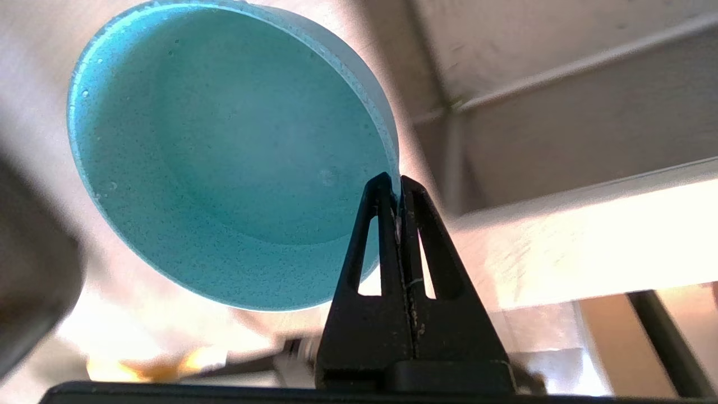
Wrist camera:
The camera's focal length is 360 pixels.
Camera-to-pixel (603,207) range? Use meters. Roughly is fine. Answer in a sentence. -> Seen from the camera, pixel (603,207) lies at a depth of 0.26 metres.
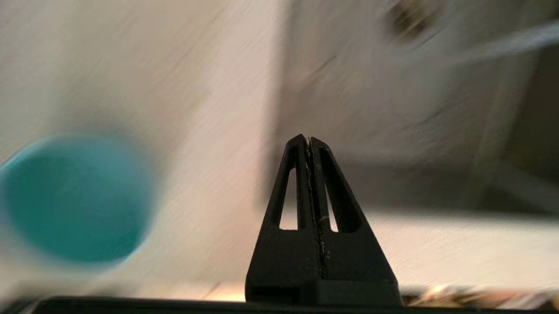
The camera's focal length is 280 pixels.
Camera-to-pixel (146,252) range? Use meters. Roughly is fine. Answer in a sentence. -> Seen from the camera, pixel (146,252) lies at a depth of 0.30 metres.
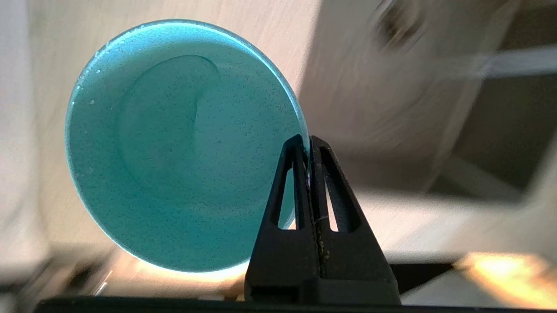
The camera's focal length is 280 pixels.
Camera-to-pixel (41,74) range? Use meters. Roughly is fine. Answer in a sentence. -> Seen from the camera, pixel (41,74) lies at a depth of 0.26 metres.
